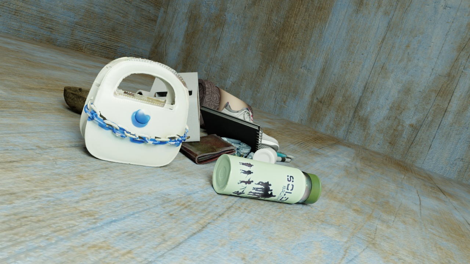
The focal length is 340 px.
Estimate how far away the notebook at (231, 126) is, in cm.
95.2
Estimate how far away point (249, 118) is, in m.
1.032
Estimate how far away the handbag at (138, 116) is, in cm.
63.6
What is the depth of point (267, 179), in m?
0.648
